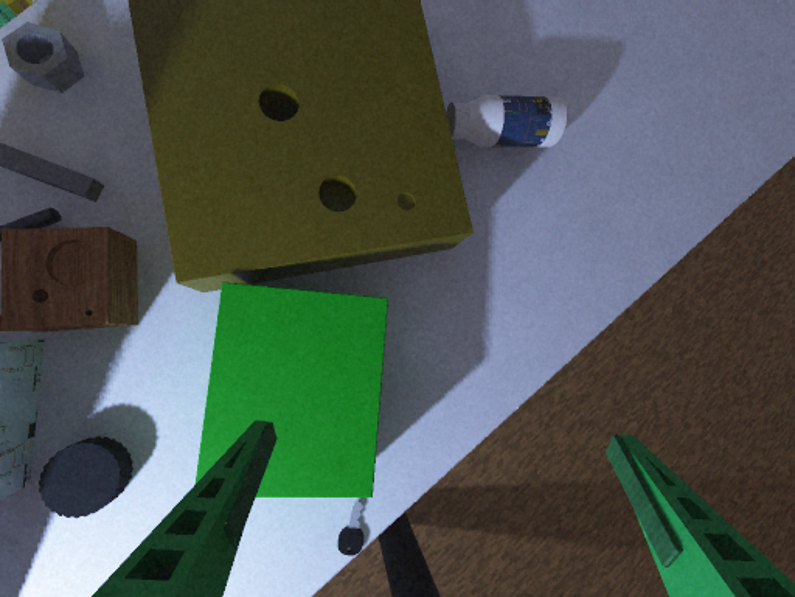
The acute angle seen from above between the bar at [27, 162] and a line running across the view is 20°.
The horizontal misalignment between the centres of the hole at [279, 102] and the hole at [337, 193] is 8.0cm.
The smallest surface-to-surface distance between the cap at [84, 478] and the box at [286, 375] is 6.2cm.
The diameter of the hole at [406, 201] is 1.4cm.
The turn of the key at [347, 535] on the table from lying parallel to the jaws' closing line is 80°.
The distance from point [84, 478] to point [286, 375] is 16.2cm.
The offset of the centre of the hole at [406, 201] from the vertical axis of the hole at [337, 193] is 5.2cm.
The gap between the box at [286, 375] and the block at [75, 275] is 7.4cm.
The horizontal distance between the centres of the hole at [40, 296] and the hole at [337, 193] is 21.0cm.
